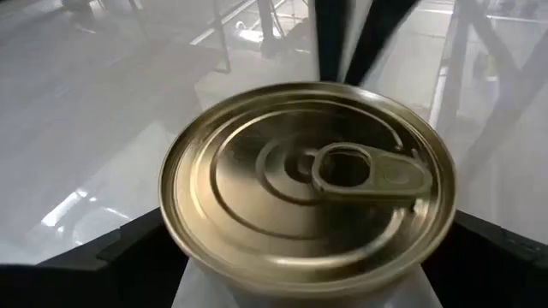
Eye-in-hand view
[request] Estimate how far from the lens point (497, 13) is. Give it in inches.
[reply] 10.4 inches.
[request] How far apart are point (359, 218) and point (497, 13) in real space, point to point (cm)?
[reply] 30.6 centimetres.
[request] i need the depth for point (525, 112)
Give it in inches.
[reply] 6.7 inches.
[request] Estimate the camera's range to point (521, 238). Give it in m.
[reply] 0.069 metres.
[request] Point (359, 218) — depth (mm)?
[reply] 79 millimetres.
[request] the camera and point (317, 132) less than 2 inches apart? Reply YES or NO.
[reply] NO.
